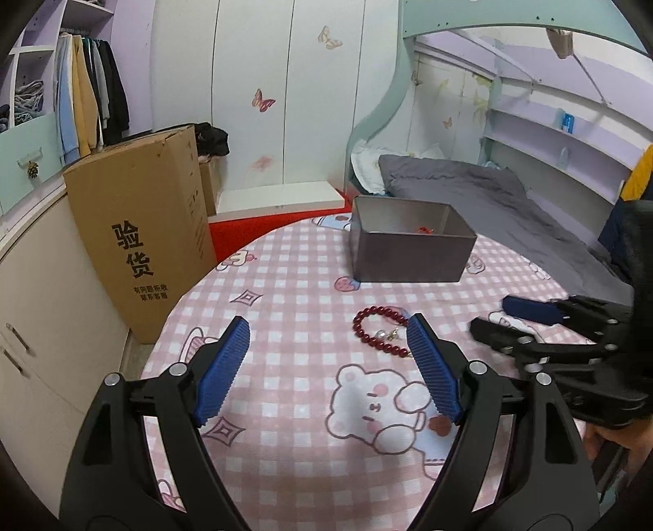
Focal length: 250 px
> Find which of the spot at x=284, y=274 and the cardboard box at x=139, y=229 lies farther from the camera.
the cardboard box at x=139, y=229
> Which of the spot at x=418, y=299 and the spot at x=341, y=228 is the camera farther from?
the spot at x=341, y=228
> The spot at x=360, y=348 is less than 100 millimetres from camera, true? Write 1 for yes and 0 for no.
0
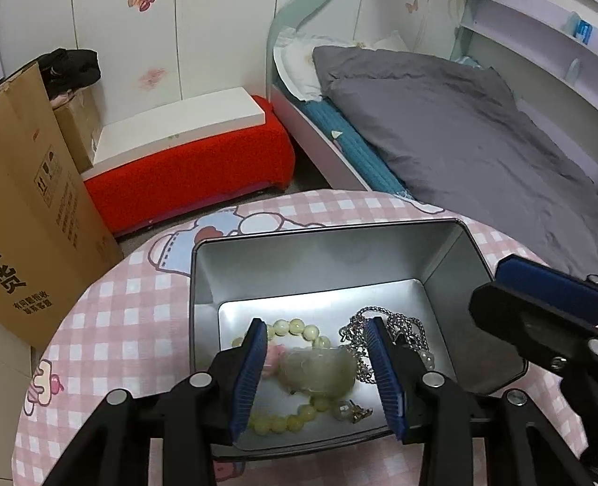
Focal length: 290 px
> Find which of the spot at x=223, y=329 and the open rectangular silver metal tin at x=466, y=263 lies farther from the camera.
the spot at x=223, y=329
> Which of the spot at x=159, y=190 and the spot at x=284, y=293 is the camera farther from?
the spot at x=159, y=190
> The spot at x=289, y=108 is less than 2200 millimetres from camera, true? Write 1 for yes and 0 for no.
1
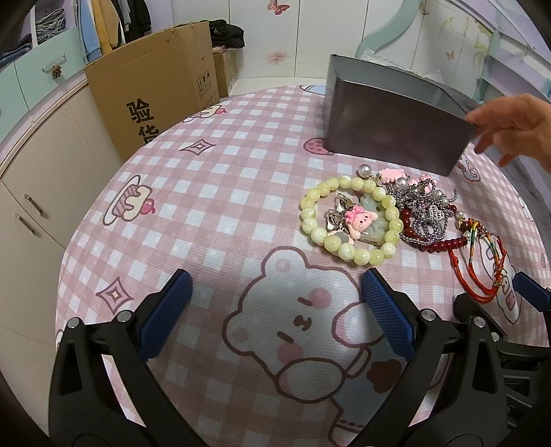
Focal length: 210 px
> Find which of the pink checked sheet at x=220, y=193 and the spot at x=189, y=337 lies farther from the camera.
the pink checked sheet at x=220, y=193
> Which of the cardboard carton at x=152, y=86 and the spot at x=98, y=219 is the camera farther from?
the cardboard carton at x=152, y=86
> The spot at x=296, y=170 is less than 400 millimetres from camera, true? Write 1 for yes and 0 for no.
1
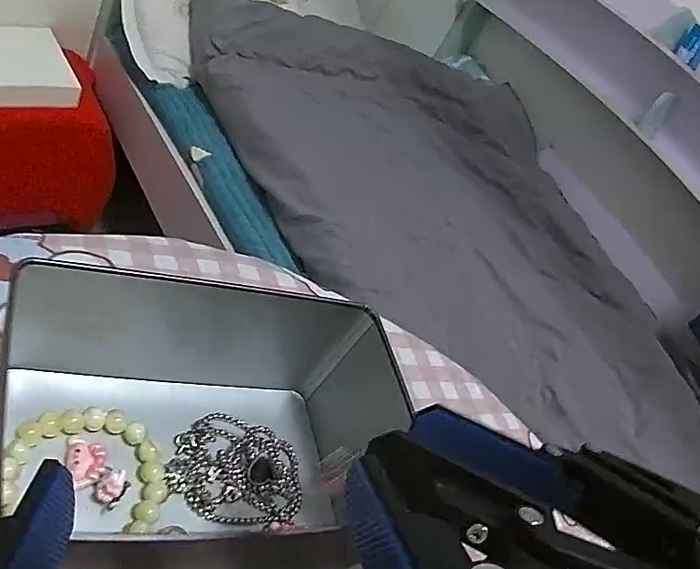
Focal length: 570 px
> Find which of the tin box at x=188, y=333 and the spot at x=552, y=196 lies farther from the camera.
the spot at x=552, y=196
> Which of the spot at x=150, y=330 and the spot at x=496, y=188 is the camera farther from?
the spot at x=496, y=188
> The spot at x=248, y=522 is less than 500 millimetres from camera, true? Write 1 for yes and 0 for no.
1
